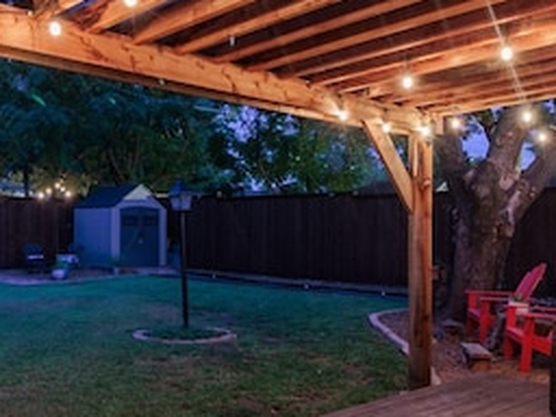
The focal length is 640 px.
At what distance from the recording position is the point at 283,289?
1266 cm

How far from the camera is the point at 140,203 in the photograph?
16.5 meters

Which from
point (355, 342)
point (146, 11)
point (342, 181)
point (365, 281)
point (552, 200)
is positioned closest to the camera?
point (146, 11)

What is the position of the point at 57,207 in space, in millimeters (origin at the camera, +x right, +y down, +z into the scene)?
(-6058, -14, 16952)

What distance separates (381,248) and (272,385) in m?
7.06

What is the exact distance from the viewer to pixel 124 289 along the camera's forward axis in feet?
39.6

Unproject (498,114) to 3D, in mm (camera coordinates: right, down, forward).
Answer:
(2708, -1152, 8567)

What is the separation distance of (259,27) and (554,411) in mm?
3186

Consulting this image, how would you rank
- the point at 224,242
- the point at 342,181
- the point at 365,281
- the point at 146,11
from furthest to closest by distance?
the point at 342,181
the point at 224,242
the point at 365,281
the point at 146,11

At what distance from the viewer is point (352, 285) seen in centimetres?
1241

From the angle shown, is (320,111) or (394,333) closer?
(320,111)

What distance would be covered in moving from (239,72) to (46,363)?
328 centimetres

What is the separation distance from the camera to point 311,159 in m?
17.5

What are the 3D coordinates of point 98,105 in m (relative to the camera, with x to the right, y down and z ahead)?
(-5.24, -2.95, 18.30)

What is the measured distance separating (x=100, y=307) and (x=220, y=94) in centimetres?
607

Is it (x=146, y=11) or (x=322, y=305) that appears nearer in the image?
(x=146, y=11)

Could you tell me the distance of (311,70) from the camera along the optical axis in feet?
15.6

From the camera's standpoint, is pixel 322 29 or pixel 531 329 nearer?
pixel 322 29

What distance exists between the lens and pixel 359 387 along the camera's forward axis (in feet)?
17.6

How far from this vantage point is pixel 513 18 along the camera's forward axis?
383cm

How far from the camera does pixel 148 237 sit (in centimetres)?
1699

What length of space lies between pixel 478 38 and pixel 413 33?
412 millimetres

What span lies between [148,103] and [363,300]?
34.6ft
